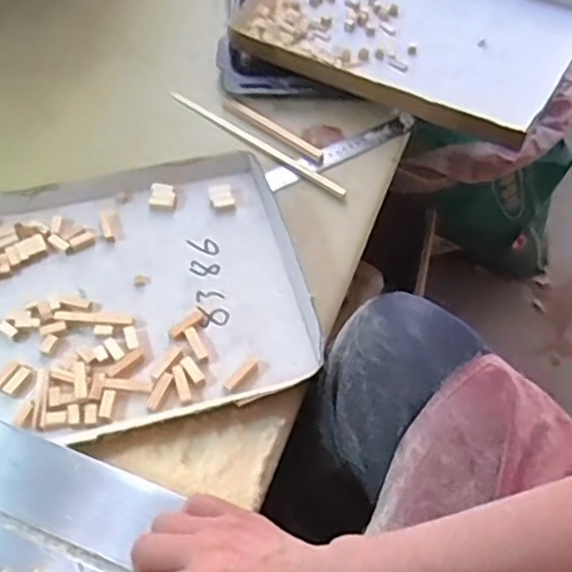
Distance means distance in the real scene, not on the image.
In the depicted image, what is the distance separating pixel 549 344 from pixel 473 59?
0.746 m

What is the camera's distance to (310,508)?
682 mm

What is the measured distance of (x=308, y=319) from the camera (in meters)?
0.630

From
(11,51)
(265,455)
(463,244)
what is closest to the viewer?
(265,455)

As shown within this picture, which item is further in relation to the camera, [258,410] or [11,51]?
[11,51]

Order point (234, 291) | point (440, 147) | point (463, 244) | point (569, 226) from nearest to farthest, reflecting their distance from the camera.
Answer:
point (234, 291), point (440, 147), point (463, 244), point (569, 226)

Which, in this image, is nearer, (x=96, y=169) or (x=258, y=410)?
(x=258, y=410)

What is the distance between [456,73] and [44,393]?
0.630 metres

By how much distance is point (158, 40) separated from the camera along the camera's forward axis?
0.920 m

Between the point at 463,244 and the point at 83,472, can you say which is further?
the point at 463,244

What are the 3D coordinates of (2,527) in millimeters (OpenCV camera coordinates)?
(-199, 169, 449)

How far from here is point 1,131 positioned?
827mm

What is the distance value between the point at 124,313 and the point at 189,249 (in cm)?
10.3

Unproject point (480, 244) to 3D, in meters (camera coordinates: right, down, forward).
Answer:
(0.404, -0.084, 1.410)

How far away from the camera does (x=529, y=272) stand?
148.6 cm

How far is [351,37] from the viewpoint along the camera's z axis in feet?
2.900

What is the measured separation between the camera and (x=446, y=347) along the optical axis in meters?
0.519

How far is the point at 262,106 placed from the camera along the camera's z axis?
0.833 m

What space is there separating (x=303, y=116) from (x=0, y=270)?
39.4 centimetres

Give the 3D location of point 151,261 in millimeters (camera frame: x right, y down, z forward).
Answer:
(-141, -24, 693)

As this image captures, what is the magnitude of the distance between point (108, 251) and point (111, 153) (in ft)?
0.552

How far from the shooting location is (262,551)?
381 millimetres

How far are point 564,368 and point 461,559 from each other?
1124 mm
